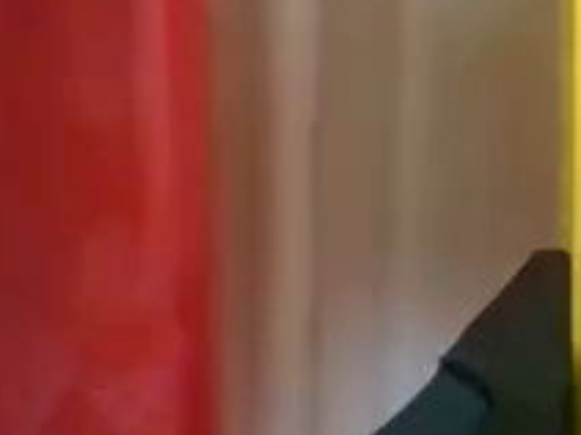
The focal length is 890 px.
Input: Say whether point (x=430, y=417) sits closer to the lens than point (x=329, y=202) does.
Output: yes
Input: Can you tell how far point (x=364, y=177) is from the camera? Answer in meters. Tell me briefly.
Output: The z-distance from the camera to point (x=364, y=177) is 0.142 m.
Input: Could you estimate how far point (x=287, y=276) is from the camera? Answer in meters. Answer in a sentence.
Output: The distance from the camera to point (x=287, y=276) comes out to 0.146 m.
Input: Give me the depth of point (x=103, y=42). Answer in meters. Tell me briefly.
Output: The z-distance from the camera to point (x=103, y=42) is 0.141 m.
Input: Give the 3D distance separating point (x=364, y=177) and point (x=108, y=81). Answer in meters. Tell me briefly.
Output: distance from point (x=364, y=177) to point (x=108, y=81) is roughly 0.041 m
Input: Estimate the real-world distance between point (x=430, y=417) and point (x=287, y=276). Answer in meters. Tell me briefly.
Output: The 3D distance between point (x=430, y=417) and point (x=287, y=276) comes to 0.080 m.
